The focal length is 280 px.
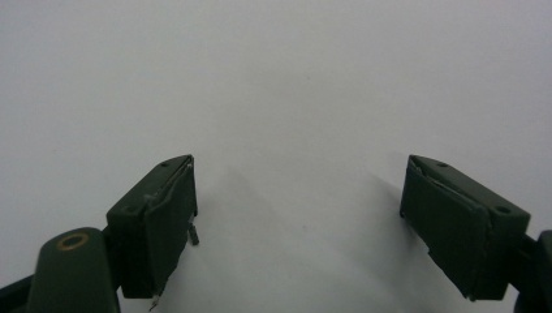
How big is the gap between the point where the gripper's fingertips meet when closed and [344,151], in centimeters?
2.2

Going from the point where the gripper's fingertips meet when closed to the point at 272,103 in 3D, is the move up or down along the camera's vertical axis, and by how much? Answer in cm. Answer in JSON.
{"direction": "up", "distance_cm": 3.0}

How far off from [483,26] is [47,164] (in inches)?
9.10

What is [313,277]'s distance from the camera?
9.2 centimetres

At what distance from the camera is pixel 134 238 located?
62 mm

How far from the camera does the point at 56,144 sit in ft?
0.391

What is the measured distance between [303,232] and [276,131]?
4.4 centimetres

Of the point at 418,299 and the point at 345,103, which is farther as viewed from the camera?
the point at 345,103

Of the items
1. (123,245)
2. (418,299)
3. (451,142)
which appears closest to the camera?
(123,245)

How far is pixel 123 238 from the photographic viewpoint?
2.44 inches

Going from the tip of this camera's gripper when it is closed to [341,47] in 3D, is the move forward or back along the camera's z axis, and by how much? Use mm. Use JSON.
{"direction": "forward", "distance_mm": 36}

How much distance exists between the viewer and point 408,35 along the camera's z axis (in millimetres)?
155

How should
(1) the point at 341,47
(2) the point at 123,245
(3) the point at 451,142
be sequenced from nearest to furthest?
(2) the point at 123,245 → (3) the point at 451,142 → (1) the point at 341,47

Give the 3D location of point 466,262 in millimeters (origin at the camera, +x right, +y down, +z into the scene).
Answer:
(42, 23, 62)

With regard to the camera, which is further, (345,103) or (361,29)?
(361,29)

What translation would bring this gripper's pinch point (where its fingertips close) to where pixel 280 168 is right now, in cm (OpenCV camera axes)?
(-0.7, -0.2, 0.0)

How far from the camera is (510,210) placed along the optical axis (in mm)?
58

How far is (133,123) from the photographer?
12.4 centimetres

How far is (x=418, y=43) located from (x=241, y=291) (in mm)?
150

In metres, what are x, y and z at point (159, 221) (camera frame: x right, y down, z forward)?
(-0.028, 0.015, 0.067)

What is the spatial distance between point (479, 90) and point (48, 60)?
216mm

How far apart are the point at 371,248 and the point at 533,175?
74 mm

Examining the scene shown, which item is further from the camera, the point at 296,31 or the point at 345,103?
the point at 296,31

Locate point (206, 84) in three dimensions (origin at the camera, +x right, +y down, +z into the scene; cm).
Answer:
(-3.3, -3.4, 13.4)

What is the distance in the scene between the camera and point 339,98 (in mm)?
130

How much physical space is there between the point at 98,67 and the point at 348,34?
131mm

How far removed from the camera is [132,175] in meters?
0.111
